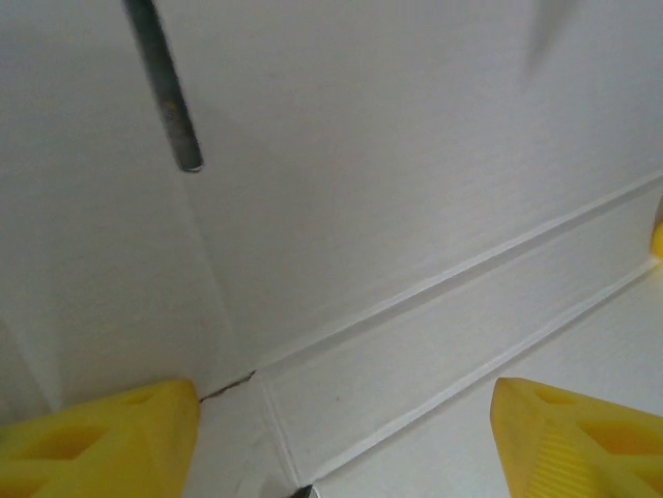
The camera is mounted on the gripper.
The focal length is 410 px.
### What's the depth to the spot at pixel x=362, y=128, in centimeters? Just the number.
10.6

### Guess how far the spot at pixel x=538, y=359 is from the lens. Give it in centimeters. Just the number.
15.1

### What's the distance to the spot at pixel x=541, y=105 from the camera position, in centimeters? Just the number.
13.5

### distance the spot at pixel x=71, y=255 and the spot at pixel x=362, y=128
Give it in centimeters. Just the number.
7.3

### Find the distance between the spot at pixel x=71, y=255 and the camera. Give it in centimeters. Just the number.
8.1

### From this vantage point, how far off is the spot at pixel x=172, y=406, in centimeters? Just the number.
8.1

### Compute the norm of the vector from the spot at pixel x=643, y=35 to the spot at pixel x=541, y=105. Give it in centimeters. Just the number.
6.4

